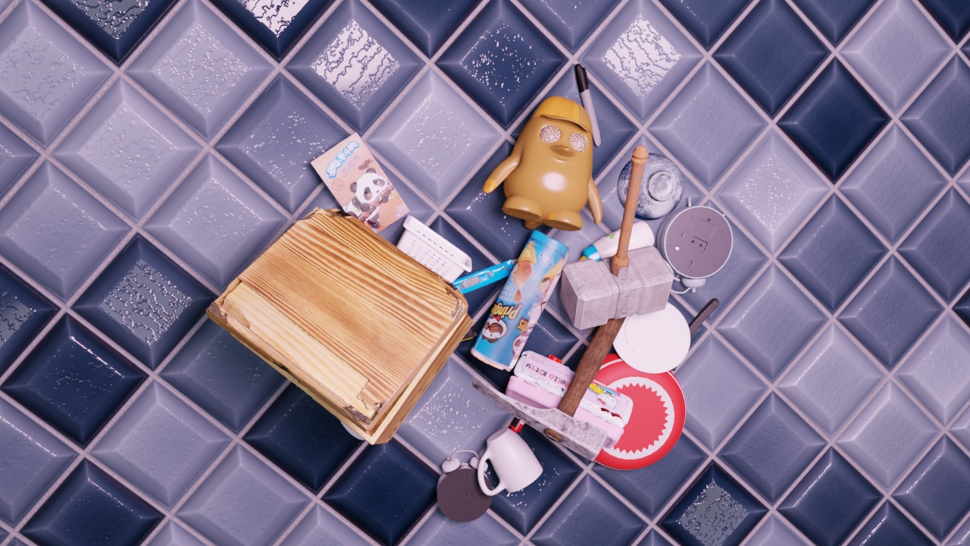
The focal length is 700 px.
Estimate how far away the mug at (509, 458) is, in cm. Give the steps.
Edges: (479, 485), (533, 452)
True size across the view ~ 10.7 cm
Size in the image = sqrt((533 - 479)**2 + (485 - 452)**2) = 63 px
Distance from the camera = focal length * true size / size in the image = 700 * 10.7 / 63 = 118.9 cm
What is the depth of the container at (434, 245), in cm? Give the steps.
Edges: (403, 224), (471, 270)
True size across the view ~ 13.3 cm
Size in the image = sqrt((471 - 403)**2 + (270 - 224)**2) = 82 px
Distance from the camera = focal length * true size / size in the image = 700 * 13.3 / 82 = 113.5 cm
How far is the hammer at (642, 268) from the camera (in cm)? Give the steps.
Edges: (635, 195), (579, 329)
True size across the view ~ 21.7 cm
Size in the image = sqrt((635 - 579)**2 + (329 - 195)**2) = 145 px
Distance from the camera = focal length * true size / size in the image = 700 * 21.7 / 145 = 104.8 cm
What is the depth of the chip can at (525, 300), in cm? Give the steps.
Edges: (552, 238), (487, 364)
True size across the view ~ 23.3 cm
Size in the image = sqrt((552 - 487)**2 + (364 - 238)**2) = 142 px
Distance from the camera = focal length * true size / size in the image = 700 * 23.3 / 142 = 114.9 cm
